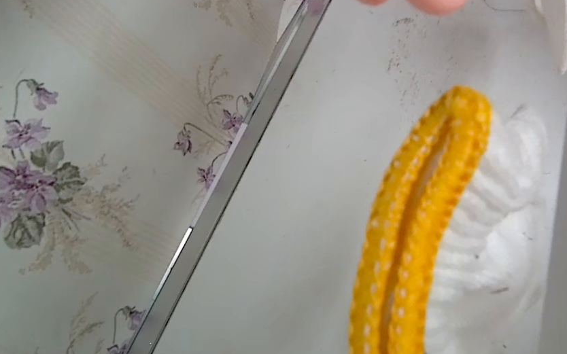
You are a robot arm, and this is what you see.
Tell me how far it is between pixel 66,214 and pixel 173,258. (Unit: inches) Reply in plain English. The distance from pixel 66,214 to pixel 173,258 is 3.9 inches.
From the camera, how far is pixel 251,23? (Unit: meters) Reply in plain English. Pixel 251,23 is at a depth of 0.487 meters.
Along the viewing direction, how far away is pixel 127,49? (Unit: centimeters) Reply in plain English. In this image, the depth of pixel 127,49 is roughly 39.7 centimeters.
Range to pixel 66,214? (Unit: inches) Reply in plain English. The estimated depth of pixel 66,214 from the camera is 15.3 inches.
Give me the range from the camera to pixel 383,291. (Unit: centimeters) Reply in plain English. Pixel 383,291 has a depth from the camera of 7.8 centimeters.
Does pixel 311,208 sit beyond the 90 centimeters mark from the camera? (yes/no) No
